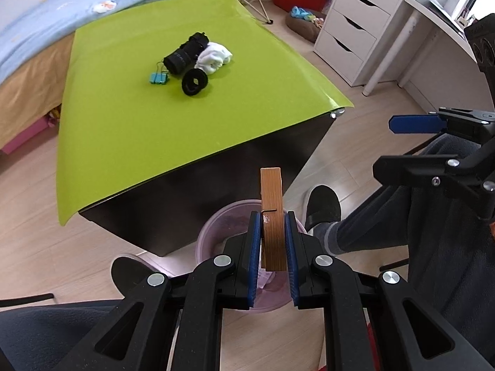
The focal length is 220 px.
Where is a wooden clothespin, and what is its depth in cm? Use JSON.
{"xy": [274, 260], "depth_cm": 11.2}
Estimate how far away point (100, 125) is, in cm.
21.6
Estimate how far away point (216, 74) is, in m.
0.305
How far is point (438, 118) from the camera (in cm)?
15.8
